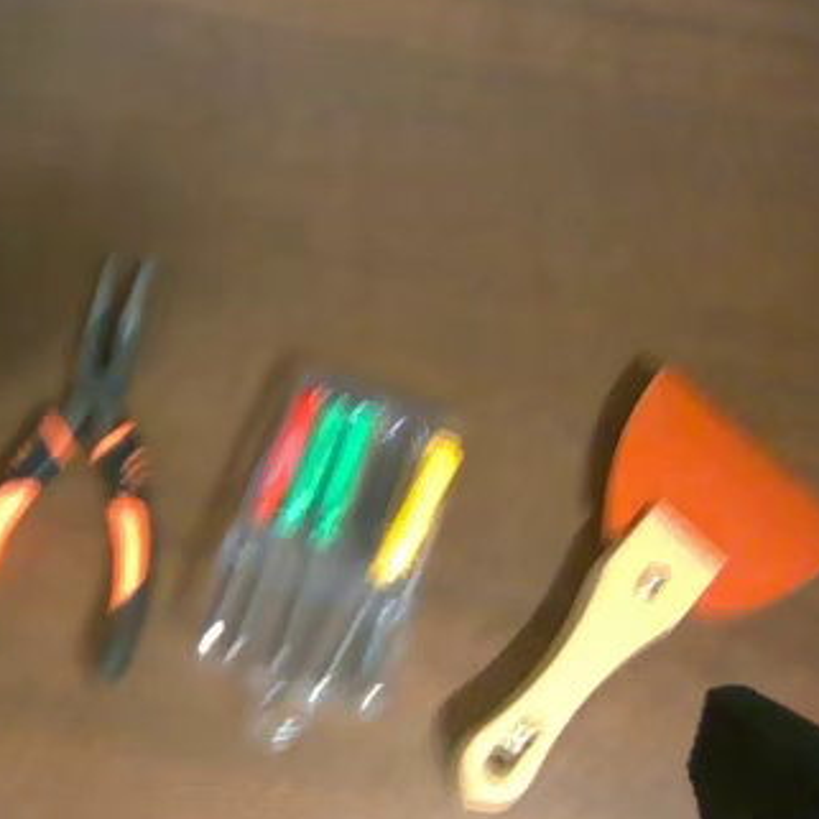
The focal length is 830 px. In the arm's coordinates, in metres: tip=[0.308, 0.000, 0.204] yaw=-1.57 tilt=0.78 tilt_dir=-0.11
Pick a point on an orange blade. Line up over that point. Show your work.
Orange blade: pixel (692, 463)
Spot straight below the gripper: (235, 721)
Gap right in the picture: about 0.178 m
Gap up in the picture: about 0.098 m
Picture right, in the arm's axes = (cos(yaw), sin(yaw)) = (cos(-1.57), sin(-1.57)) = (0.001, -1.000)
Picture up, in the arm's axes = (-sin(yaw), cos(yaw)) = (1.000, 0.001)
Move = gap right * picture right + gap up * picture up = 0.178 * (0.001, -1.000) + 0.098 * (1.000, 0.001) = (0.098, -0.178) m
Target = tip + move = (0.308, 0.000) + (0.098, -0.178) = (0.406, -0.178) m
Distance to move = sqrt(0.098^2 + (-0.178)^2) = 0.203 m
Lined up before moving (within 0.02 m)? 0.203 >= 0.02, so no
